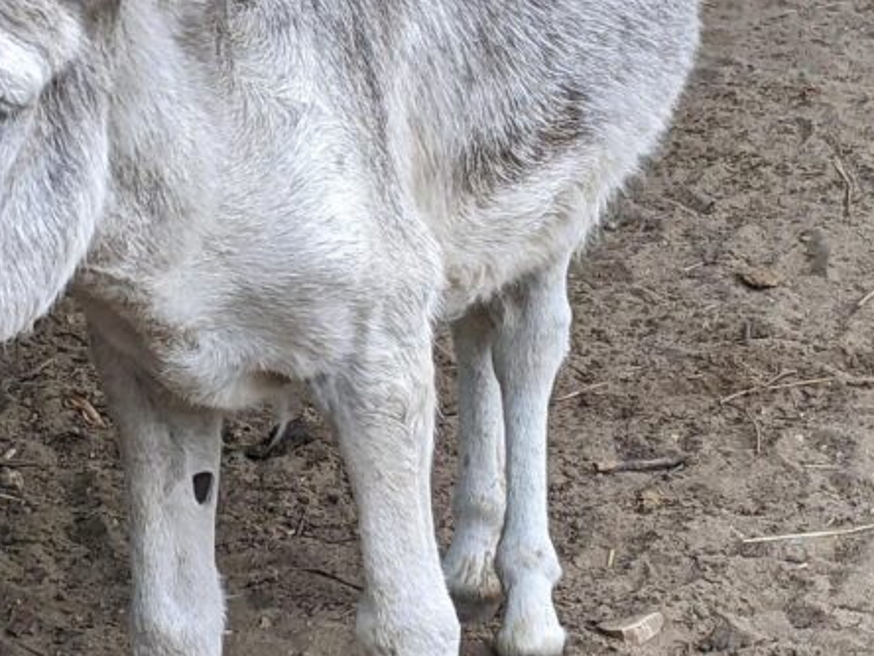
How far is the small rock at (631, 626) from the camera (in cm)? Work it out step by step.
Edge pixels: (600, 632), (664, 615)
Actual span: about 13.5 cm
Span in the image = sqrt((664 - 600)^2 + (632 - 615)^2) = 66 px
Focal length: about 2060 px
Depth = focal length * actual span / span in the image = 2060 * 13.5 / 66 = 421.4 cm
